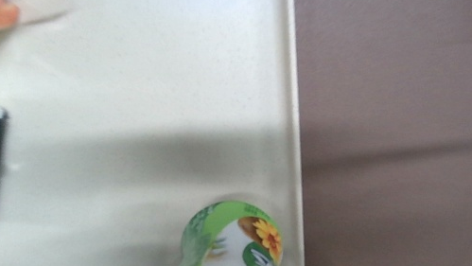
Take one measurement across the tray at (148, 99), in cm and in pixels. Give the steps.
True size ≈ 17.5 cm
Edges: (5, 146), (298, 146)
Size in the image = 298 − 5 = 293 px
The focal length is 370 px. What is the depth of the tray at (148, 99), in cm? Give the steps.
Distance = focal length × true size ÷ size in the image = 370 × 17.5 ÷ 293 = 22.1 cm
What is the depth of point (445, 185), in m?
0.221
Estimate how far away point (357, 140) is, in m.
0.215
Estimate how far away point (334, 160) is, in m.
0.218
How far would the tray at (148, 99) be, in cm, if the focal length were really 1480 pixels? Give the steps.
Distance = focal length × true size ÷ size in the image = 1480 × 17.5 ÷ 293 = 88.4 cm
